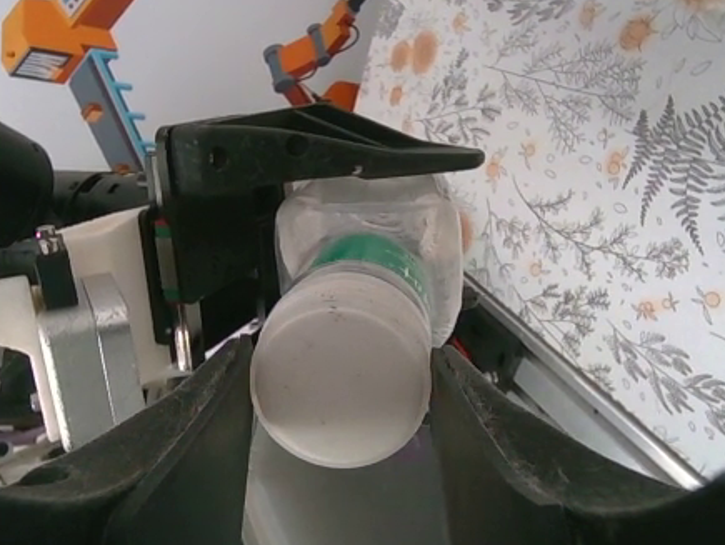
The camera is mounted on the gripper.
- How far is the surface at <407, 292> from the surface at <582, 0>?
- 14.9 in
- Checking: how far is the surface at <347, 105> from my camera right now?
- 31.4 in
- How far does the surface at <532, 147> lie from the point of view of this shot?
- 19.3 in
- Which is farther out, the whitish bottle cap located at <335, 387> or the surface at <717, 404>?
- the surface at <717, 404>
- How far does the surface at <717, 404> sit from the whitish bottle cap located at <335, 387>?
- 12.0 in
